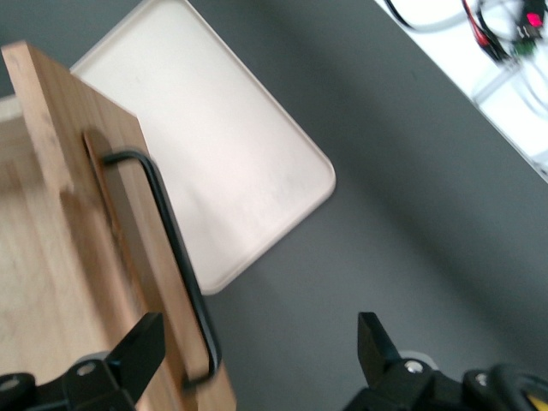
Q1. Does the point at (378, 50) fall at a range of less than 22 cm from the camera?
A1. Nope.

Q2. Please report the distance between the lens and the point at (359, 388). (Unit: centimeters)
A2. 49.2 cm.

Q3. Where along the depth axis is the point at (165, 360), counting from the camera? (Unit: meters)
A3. 0.181 m.

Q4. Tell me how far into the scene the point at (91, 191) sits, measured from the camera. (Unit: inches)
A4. 7.0 in.

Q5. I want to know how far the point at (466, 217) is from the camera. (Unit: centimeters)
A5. 47.6 cm.

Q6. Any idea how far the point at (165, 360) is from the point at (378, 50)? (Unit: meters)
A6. 0.473 m.

